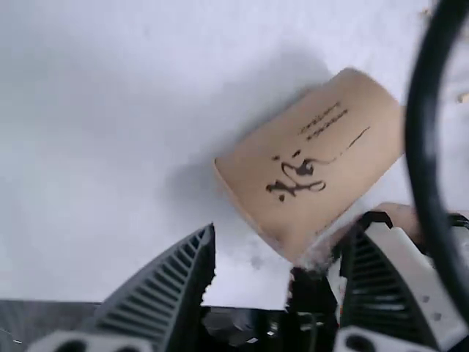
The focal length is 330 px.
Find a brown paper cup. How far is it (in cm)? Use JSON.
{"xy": [305, 165], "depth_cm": 15.0}
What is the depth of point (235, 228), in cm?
23.3
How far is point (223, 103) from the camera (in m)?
0.201
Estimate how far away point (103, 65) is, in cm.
19.4
